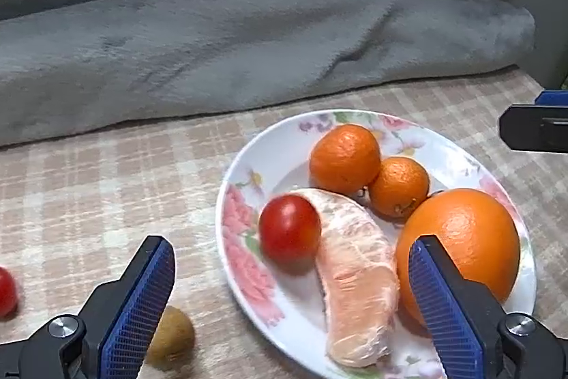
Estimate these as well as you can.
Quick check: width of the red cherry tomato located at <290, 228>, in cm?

Around 2.9 centimetres across.

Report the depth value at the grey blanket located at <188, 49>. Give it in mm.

That's 275 millimetres.

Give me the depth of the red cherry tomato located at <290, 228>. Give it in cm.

The red cherry tomato located at <290, 228> sits about 19.0 centimetres away.

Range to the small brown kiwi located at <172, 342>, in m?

I'd say 0.156 metres.

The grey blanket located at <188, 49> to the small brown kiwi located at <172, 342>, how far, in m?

The distance is about 0.188 metres.

